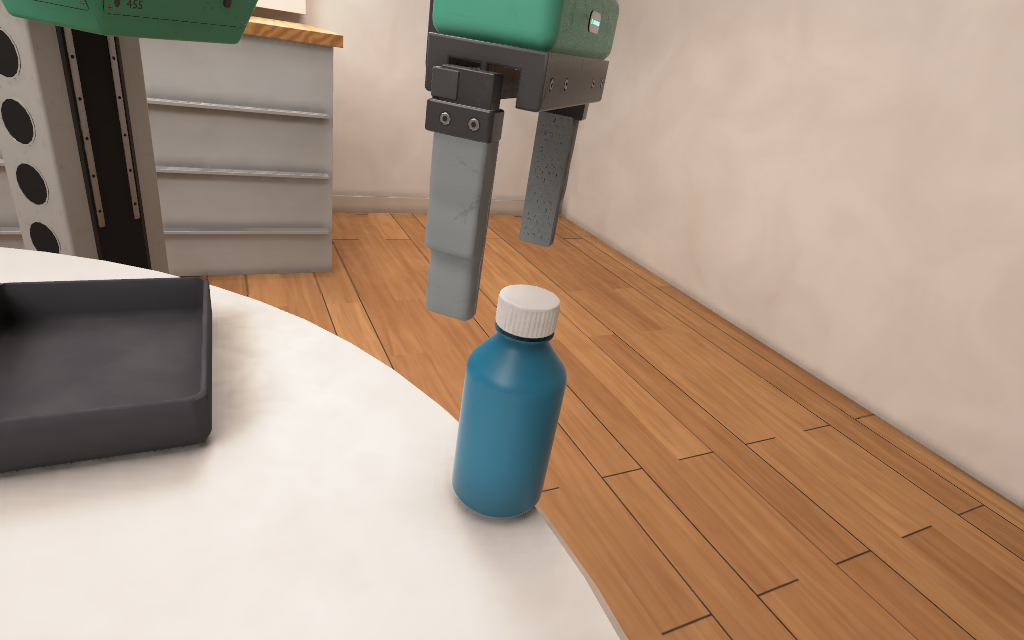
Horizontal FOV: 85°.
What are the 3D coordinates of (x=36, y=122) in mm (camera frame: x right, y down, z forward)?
(-717, -298, 846)

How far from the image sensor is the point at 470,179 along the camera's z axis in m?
0.203

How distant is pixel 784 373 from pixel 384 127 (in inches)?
89.83

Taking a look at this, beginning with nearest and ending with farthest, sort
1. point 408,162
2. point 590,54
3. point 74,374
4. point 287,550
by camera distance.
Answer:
point 590,54
point 287,550
point 74,374
point 408,162

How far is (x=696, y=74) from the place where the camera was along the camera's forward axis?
258.1 centimetres

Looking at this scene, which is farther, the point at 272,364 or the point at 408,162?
the point at 408,162

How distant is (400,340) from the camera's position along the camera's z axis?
1930 mm

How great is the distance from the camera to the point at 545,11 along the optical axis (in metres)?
0.187

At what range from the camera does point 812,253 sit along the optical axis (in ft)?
6.972

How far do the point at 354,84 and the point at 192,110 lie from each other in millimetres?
1102

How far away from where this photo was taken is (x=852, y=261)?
199.0 cm

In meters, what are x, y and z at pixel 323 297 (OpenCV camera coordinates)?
(-0.717, -0.086, 2.134)

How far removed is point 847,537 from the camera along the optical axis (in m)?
1.390

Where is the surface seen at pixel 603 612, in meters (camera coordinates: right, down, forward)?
(0.046, 0.147, 0.281)

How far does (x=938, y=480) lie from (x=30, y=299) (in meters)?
2.103

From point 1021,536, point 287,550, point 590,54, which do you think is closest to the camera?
point 590,54

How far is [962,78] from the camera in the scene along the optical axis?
65.29 inches

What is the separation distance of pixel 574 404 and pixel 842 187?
1.259 meters

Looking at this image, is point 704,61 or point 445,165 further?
point 704,61

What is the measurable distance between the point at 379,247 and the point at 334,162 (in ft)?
2.092

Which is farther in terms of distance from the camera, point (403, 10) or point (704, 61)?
point (403, 10)

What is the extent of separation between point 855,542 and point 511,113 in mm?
2700

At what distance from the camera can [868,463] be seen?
1.688m
